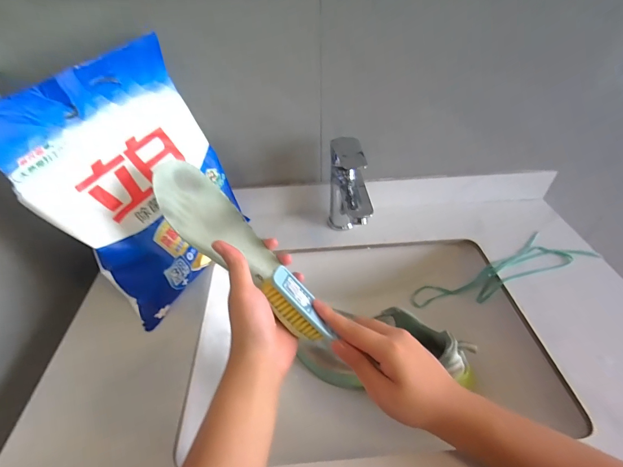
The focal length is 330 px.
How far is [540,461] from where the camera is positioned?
10.39 inches

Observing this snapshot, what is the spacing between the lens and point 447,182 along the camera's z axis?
0.598 metres

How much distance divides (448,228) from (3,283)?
2.172 feet

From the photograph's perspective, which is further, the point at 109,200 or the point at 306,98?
the point at 306,98

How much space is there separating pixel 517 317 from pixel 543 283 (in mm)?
72

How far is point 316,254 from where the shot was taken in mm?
550

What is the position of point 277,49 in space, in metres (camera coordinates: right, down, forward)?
(-0.049, -0.262, 0.466)

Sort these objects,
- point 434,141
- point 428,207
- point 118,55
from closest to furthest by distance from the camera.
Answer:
1. point 118,55
2. point 428,207
3. point 434,141

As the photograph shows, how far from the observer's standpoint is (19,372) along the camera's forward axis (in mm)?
436

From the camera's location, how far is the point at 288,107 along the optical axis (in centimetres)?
50.6

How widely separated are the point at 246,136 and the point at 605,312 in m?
0.577

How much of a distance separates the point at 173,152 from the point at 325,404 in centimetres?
41.9

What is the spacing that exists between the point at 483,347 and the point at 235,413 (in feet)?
1.225

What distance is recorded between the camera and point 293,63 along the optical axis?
469 millimetres

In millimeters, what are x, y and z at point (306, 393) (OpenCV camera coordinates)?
(-8, 238, 485)

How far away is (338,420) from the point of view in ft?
1.487

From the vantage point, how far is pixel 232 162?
56.5cm

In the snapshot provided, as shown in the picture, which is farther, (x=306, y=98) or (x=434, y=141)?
(x=434, y=141)

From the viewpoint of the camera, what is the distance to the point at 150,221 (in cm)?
42.9

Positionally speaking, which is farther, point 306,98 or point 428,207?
point 428,207

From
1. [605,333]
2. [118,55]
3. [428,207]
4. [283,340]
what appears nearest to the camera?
[283,340]

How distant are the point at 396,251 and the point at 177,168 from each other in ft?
1.208

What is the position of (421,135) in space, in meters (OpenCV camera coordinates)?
(0.240, -0.214, 0.709)
